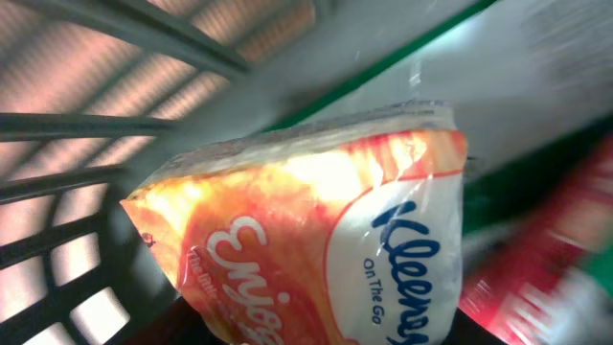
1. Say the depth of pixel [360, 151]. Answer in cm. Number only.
5.2
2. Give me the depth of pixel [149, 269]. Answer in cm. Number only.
14.7
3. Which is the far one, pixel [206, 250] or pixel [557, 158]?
pixel [557, 158]
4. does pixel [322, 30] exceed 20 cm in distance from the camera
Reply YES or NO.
NO
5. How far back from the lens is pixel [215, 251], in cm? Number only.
6.1
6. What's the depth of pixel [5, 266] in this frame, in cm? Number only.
10.6
